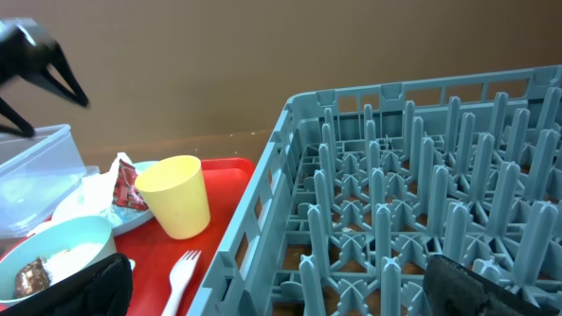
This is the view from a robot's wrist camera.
**Question:** Work out how far the surface at (145, 32) is from the camera's viewpoint. A rough figure will do. Reply in plain English.
**Answer:** 57cm or so.

**Question:** What's nearer the camera in this picture, the surface at (207, 298) or the surface at (37, 107)? Reply in plain English.
**Answer:** Going with the surface at (207, 298).

**Question:** Taking depth into account, what's the distance between the surface at (145, 32) and the surface at (46, 217)? A rough figure will do. Reply in plain English.
**Answer:** Estimated: 36cm.

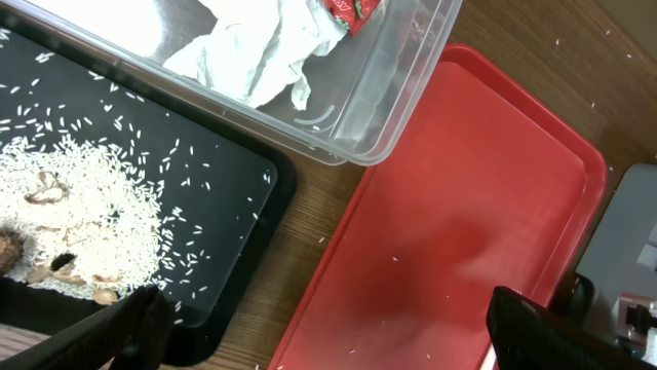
**Question:** Work out how far the surface at (426, 165) is from the camera's viewpoint. A rough figure will do. Reply in plain English.
**Answer:** 34cm or so.

**Question:** What's nearer the camera in this picture, the surface at (157, 125) or the surface at (539, 102)? Reply in plain English.
**Answer:** Going with the surface at (157, 125).

**Question:** Taking depth into account, what's the distance between the surface at (426, 165) and the surface at (539, 102)? A rough figure will do. Reply in plain English.
**Answer:** Estimated: 15cm.

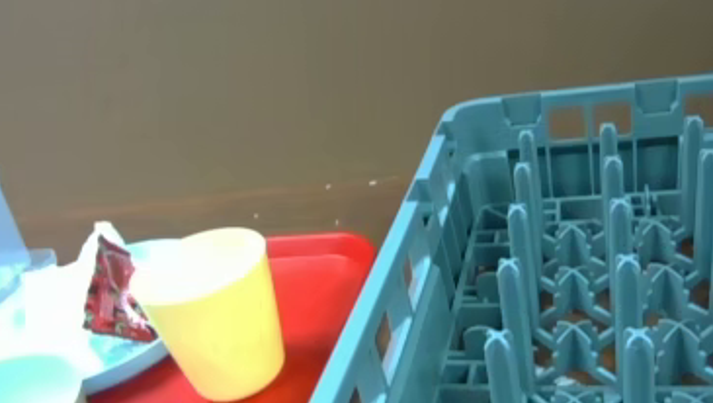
**Question:** Work out how far the surface at (391, 313) is from the camera's viewpoint. A rough figure will do. Reply in plain English.
**Answer:** 29cm or so.

**Question:** What's nearer the camera in this picture, the surface at (241, 126) or the surface at (532, 357)? Reply in plain English.
**Answer:** Going with the surface at (532, 357).

**Question:** Taking depth into account, what's the distance between the surface at (8, 235) and the surface at (532, 357)? A rough figure will do. Reply in plain English.
**Answer:** Estimated: 49cm.

